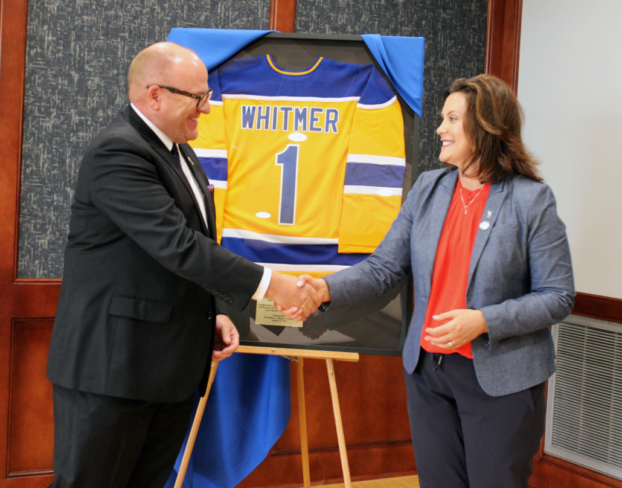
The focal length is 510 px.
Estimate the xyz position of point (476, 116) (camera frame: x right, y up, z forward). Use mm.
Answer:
(484, 372, 1497)

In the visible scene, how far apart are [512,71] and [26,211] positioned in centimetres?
266

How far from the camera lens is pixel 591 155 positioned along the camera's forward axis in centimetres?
243

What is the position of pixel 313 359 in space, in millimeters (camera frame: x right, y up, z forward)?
(11, -621, 2762)

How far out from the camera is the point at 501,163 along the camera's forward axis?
58.1 inches

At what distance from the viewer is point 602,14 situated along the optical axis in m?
2.38

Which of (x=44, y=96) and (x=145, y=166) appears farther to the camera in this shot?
(x=44, y=96)

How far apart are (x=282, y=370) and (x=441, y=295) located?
1030mm

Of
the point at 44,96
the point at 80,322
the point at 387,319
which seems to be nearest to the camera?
the point at 80,322

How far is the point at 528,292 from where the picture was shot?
4.84 ft

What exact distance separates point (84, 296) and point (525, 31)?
8.77 ft

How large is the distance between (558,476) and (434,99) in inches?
81.2

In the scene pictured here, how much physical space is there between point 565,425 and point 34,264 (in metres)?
2.71

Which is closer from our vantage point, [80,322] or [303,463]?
[80,322]

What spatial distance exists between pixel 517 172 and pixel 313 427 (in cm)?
184

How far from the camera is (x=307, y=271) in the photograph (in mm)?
2039

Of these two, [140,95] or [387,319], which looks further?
[387,319]

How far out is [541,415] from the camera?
1387mm

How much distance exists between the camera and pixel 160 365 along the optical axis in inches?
54.7

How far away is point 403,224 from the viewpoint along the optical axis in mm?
1705

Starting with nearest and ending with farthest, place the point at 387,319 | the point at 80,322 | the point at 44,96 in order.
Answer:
the point at 80,322, the point at 387,319, the point at 44,96

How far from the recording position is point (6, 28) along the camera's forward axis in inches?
92.0

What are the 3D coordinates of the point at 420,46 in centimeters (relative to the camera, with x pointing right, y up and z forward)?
(43, 78, 203)
